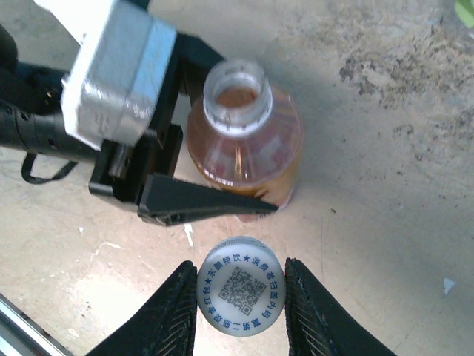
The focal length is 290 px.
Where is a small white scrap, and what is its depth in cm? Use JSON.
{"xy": [449, 283], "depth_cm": 25.6}
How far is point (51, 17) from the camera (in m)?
0.37
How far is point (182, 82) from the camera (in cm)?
18.1
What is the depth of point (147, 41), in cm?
10.1
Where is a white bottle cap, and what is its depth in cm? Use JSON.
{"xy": [241, 277], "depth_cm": 9.3}
